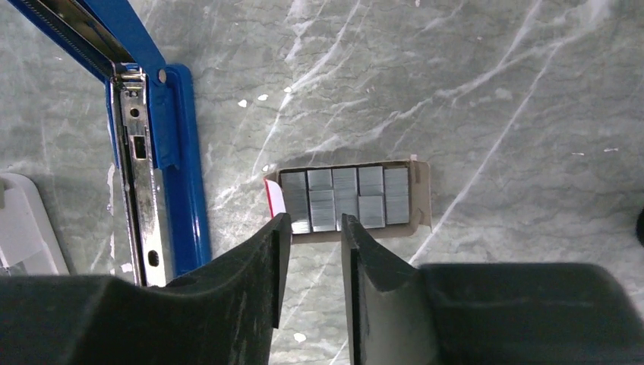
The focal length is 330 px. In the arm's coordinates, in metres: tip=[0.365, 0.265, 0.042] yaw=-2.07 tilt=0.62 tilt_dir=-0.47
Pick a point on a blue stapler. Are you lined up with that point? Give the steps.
Blue stapler: at (95, 26)
Spot straight below the gripper: (318, 206)
Error right in the picture ≈ -0.075 m
Error up in the picture ≈ 0.079 m
Picture right, in the arm's axes = (cos(yaw), sin(yaw)) = (cos(-2.07), sin(-2.07)) = (-0.479, -0.878)
Picture up, in the arm's axes = (-sin(yaw), cos(yaw)) = (0.878, -0.479)
Move = error right × picture right + error up × picture up = -0.075 × (-0.479, -0.878) + 0.079 × (0.878, -0.479) = (0.105, 0.028) m
New position = tip + move = (0.365, 0.265) + (0.105, 0.028) = (0.470, 0.293) m
Length of the move = √(0.105² + 0.028²) = 0.109 m
Lined up (within 0.02 m)? 0.109 ≥ 0.02, so no
